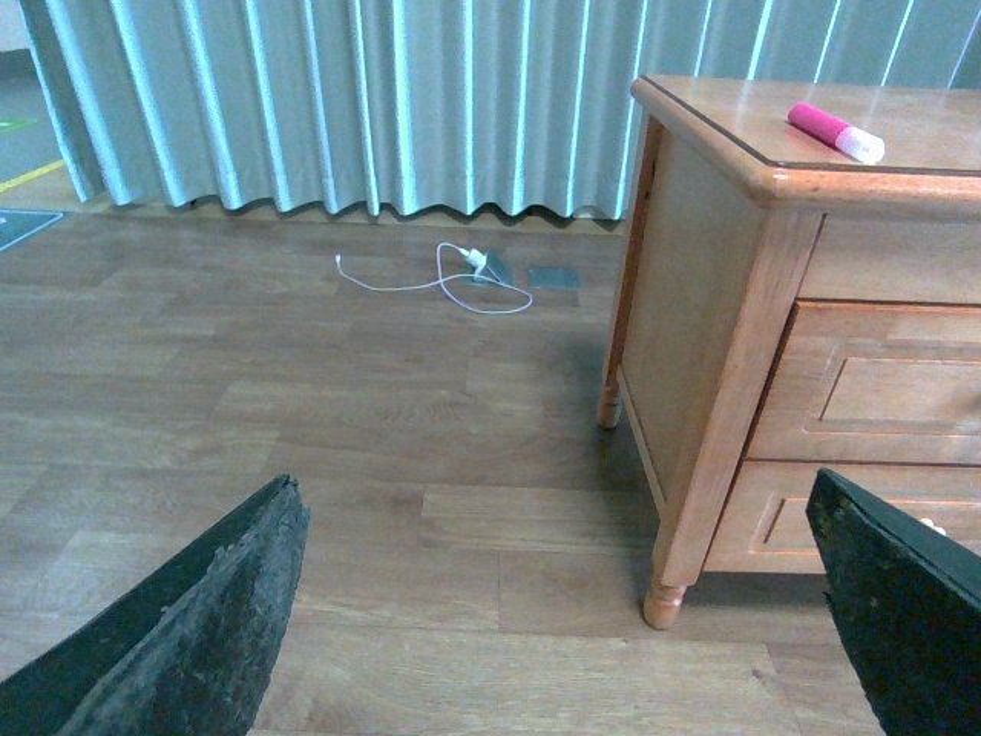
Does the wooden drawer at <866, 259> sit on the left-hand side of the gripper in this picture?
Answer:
Nope.
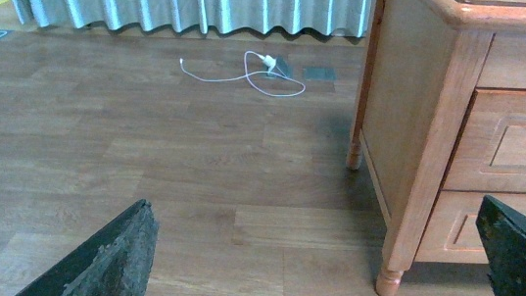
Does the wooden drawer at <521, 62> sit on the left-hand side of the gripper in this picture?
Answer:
Nope.
